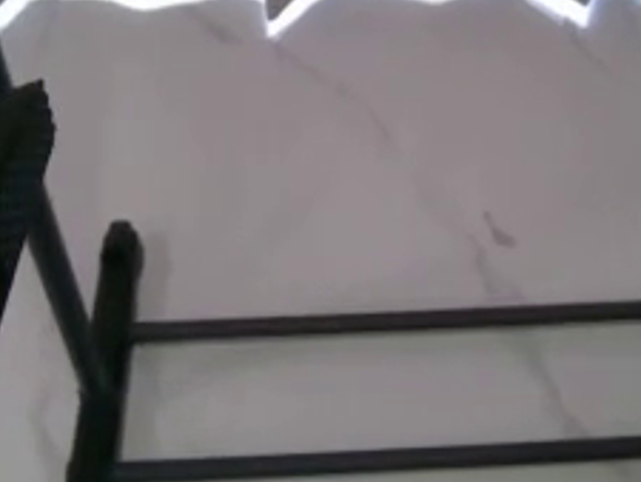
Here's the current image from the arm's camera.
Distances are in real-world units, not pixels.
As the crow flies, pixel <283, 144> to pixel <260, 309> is 24 centimetres.
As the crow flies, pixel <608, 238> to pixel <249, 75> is 49 centimetres.
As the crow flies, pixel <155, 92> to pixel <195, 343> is 39 centimetres.
